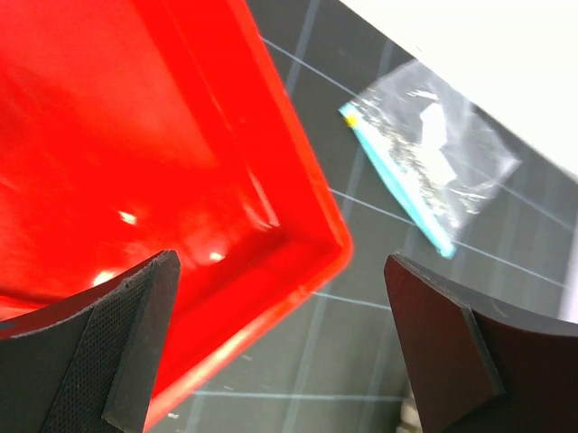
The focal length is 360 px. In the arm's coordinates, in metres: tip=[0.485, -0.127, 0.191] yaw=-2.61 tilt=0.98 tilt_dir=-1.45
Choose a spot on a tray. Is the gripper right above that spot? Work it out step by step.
Tray: at (135, 135)
Spot straight below the gripper: (179, 239)
Error right in the image ≈ -0.034 m
Error up in the image ≈ 0.082 m
Image right, in the arm's axes = (cos(yaw), sin(yaw)) = (cos(-2.61), sin(-2.61)) = (-0.862, -0.507)
Image up, in the arm's axes = (-sin(yaw), cos(yaw)) = (0.507, -0.862)
Move = error right · image right + error up · image up = -0.034 · (-0.862, -0.507) + 0.082 · (0.507, -0.862) = (0.071, -0.053) m
Target = tip + move = (0.485, -0.127) + (0.071, -0.053) = (0.556, -0.180) m
Distance to move = √(0.071² + (-0.053)²) = 0.089 m
Lined up (within 0.02 m)? 0.089 ≥ 0.02, so no
